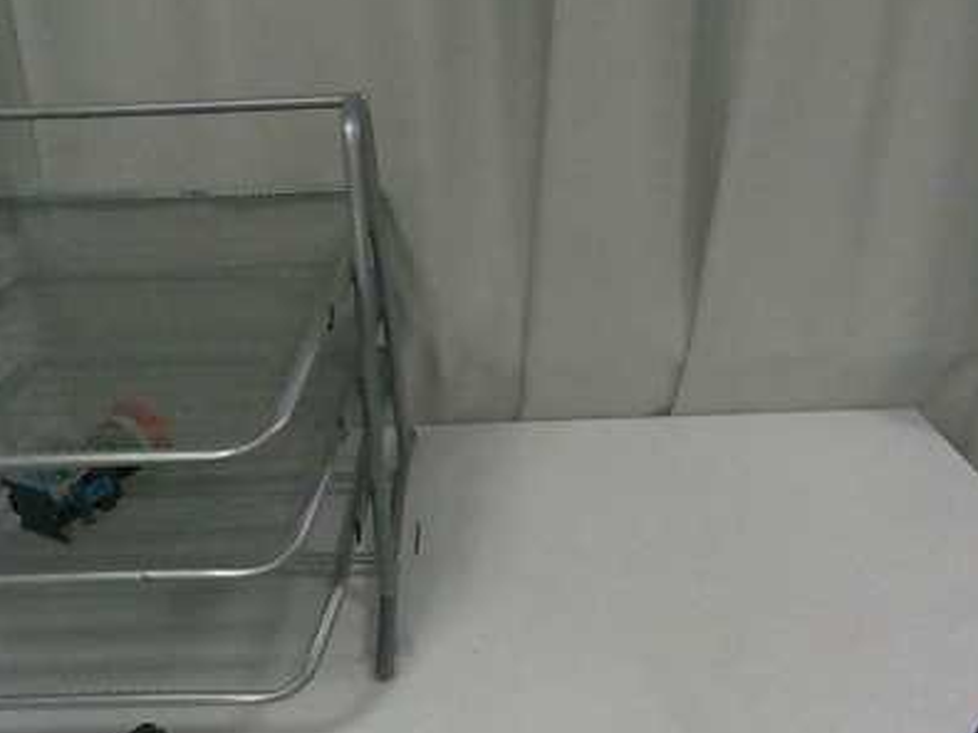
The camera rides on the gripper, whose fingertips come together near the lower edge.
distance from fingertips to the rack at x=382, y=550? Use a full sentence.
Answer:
The Euclidean distance from the gripper fingertips to the rack at x=382, y=550 is 424 mm.
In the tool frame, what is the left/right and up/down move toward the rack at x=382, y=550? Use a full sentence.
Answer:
The sideways and vertical offset from the gripper's axis to the rack at x=382, y=550 is 47 mm to the left and 212 mm down.
